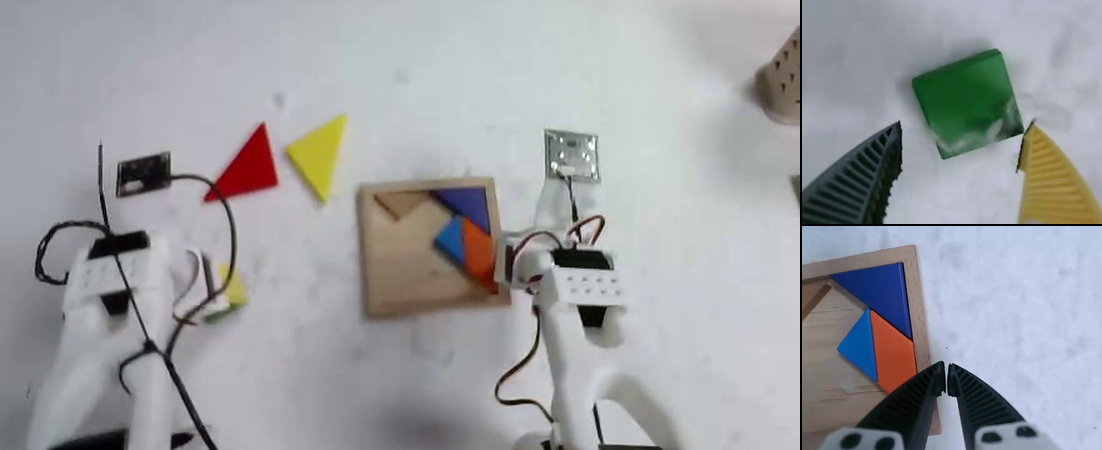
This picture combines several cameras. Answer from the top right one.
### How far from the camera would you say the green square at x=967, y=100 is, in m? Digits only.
0.12

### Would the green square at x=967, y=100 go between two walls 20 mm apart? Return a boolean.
False

